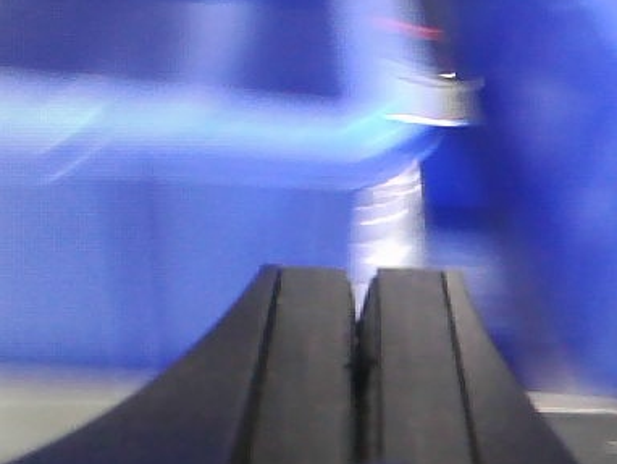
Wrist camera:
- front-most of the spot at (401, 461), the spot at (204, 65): the spot at (401, 461)
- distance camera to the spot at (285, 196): 27.9 cm
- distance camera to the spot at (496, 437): 8.3 cm
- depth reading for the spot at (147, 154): 26.7 cm
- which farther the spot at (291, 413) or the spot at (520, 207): the spot at (520, 207)
